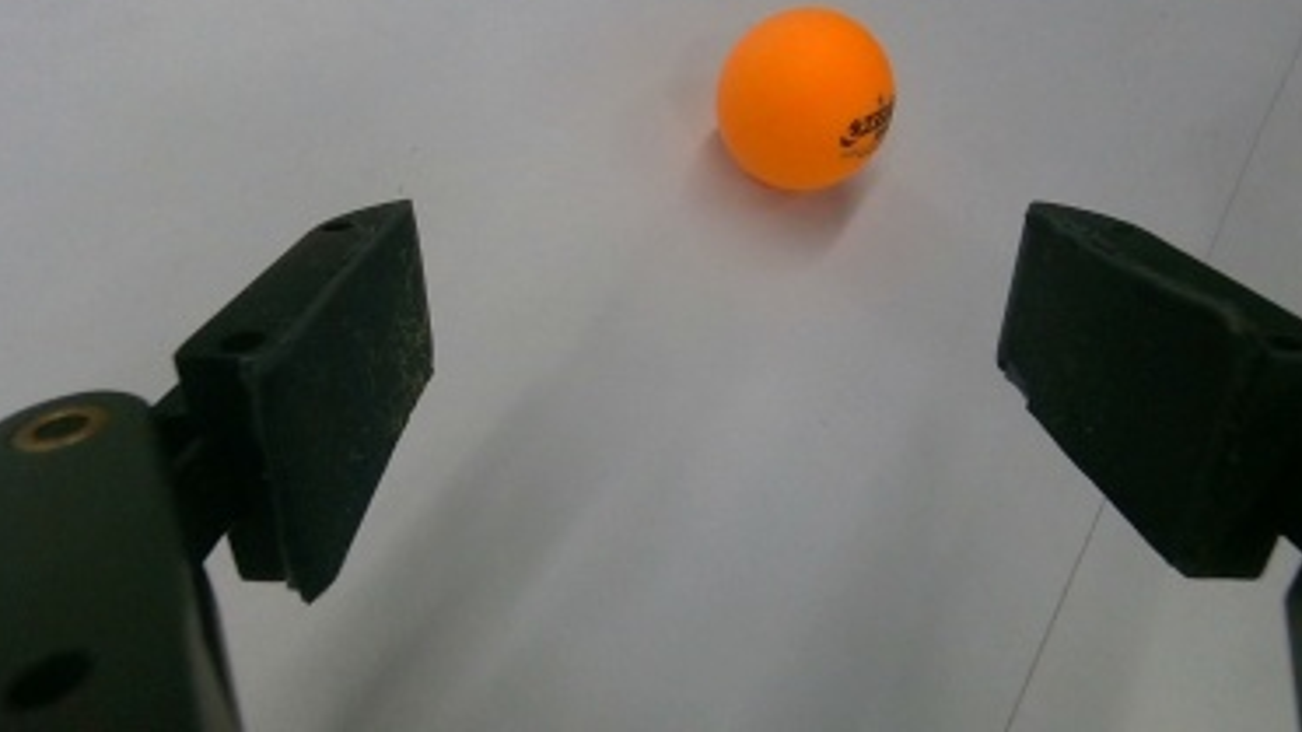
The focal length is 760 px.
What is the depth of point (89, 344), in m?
0.138
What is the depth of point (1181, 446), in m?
0.072
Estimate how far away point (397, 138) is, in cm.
17.2
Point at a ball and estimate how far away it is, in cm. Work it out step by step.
Position in the image: (803, 99)
Endpoints: (805, 8), (805, 190)
Apparent size = 190 - 8 = 182 px
Physical size: about 3.8 cm
Depth = focal length * physical size / apparent size = 760 * 3.8 / 182 = 15.9 cm
